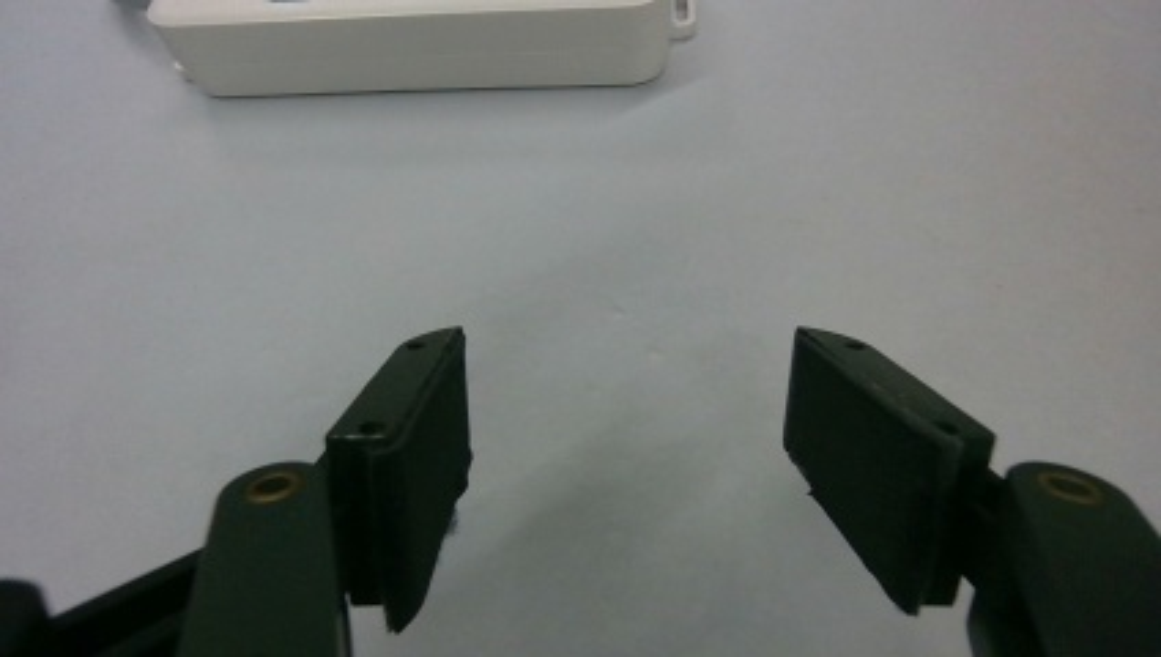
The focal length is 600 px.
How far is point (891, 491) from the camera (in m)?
0.075
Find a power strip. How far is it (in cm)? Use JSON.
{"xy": [253, 47], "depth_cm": 18.8}
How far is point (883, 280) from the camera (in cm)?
15.1
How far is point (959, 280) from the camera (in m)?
0.149
